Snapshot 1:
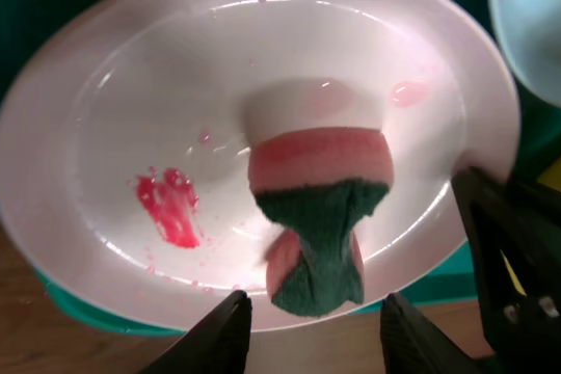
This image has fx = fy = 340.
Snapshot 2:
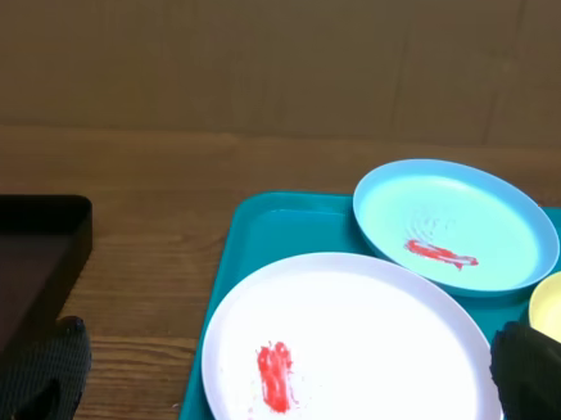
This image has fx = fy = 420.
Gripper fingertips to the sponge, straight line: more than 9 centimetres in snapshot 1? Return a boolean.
False

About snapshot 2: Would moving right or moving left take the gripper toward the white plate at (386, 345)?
right

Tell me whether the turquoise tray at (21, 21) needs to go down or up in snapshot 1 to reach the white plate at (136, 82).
down

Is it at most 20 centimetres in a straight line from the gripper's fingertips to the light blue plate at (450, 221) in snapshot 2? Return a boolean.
False

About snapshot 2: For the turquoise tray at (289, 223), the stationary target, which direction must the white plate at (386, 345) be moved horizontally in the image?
left

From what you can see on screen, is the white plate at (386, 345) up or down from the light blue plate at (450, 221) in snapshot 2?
down

